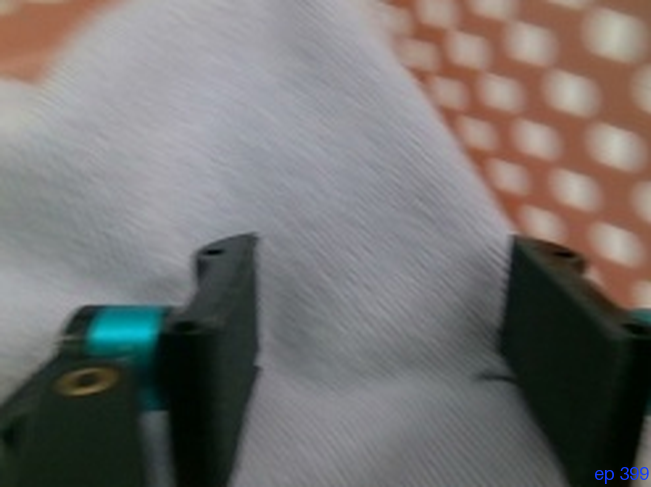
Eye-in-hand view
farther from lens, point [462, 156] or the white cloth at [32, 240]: point [462, 156]
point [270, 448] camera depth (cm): 10.8
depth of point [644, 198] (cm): 12.7
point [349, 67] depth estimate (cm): 16.6
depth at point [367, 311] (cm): 14.2
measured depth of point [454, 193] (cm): 15.3
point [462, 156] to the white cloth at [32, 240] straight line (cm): 11.2
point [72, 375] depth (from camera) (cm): 6.8
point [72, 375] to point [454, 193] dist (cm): 11.1
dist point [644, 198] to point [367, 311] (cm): 6.8
